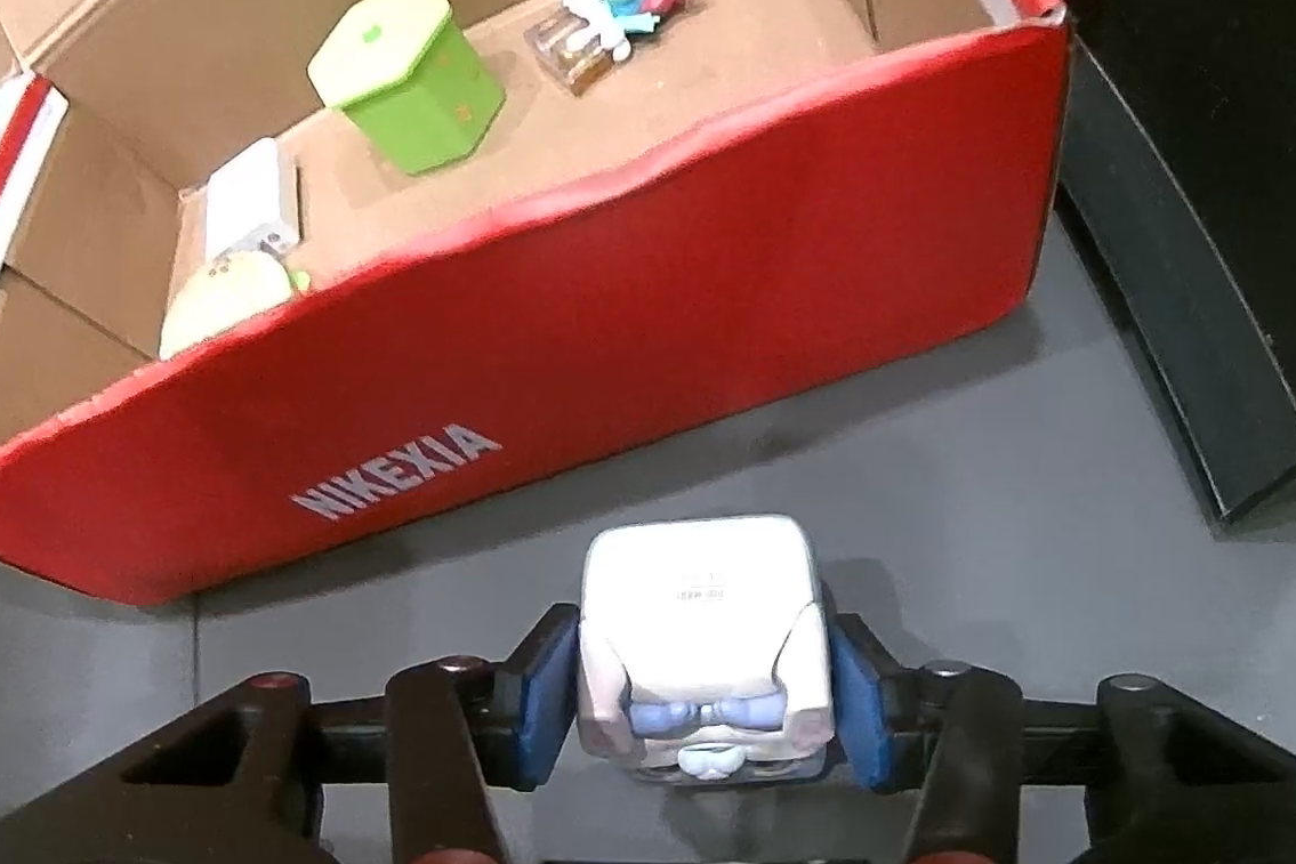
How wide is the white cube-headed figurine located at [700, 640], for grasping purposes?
roughly 3.7 cm
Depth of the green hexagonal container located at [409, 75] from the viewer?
roughly 23.4 cm
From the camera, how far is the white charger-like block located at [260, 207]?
roughly 27.3 cm
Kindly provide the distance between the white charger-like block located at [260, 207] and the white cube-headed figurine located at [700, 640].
roughly 24.8 cm
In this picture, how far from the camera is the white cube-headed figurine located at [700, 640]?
roughly 12.0 cm
